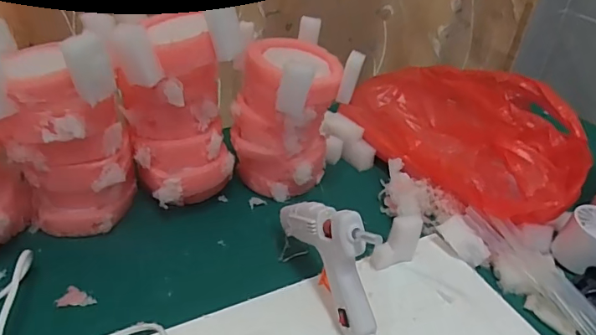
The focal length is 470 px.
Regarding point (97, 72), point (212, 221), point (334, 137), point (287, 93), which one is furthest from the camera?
point (334, 137)

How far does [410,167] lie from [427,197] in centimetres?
4.4

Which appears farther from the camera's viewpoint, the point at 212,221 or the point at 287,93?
the point at 212,221

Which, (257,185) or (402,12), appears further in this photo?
(402,12)

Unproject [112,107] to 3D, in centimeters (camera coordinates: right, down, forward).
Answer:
(-17.9, -5.8, 45.4)

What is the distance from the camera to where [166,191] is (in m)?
0.489

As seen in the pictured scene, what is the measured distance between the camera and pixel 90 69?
1.250ft

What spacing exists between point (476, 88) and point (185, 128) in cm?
35.3

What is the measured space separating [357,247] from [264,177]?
19.9 centimetres

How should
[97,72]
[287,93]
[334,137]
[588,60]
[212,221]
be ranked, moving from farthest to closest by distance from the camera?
[588,60]
[334,137]
[212,221]
[287,93]
[97,72]

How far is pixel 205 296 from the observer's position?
44.3 cm

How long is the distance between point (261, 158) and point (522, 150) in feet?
0.876

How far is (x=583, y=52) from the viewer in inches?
43.08

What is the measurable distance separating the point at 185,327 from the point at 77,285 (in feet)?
0.378

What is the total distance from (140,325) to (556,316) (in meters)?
0.372

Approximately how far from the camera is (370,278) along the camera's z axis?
0.453 m

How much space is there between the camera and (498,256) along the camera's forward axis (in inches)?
18.63

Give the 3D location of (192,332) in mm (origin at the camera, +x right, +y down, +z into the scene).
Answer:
(-88, 138, 392)

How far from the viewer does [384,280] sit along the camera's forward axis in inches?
17.81

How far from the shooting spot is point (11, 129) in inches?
15.81

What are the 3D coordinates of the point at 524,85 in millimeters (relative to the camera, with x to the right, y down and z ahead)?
(260, -95, 541)

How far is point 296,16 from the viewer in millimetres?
750

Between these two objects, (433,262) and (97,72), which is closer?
(97,72)
